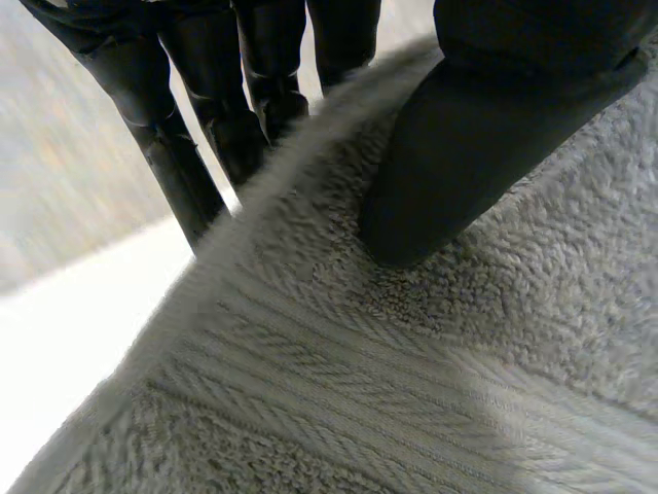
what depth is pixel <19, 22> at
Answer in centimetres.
48.3
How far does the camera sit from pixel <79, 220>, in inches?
22.8
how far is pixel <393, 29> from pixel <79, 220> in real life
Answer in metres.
0.584
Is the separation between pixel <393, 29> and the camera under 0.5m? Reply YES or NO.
NO
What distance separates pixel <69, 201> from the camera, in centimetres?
56.6
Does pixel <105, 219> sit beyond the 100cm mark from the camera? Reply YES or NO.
NO
